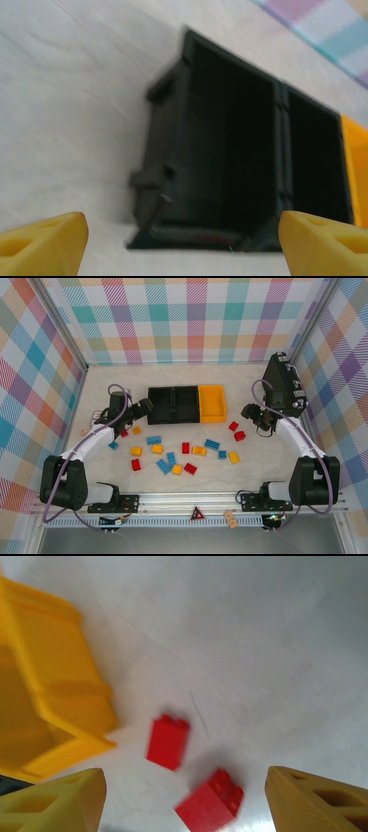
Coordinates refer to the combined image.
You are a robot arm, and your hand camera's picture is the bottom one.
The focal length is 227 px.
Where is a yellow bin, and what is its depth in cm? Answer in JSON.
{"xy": [64, 700], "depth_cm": 17.8}
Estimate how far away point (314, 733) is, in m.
0.160
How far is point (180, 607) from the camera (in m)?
0.197
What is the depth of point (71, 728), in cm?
17.4
